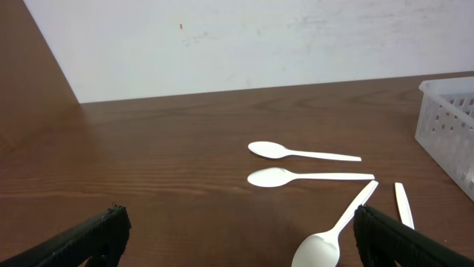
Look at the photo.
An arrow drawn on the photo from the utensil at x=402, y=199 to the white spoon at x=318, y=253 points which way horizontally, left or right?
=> left
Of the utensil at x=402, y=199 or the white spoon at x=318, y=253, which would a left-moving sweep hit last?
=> the white spoon
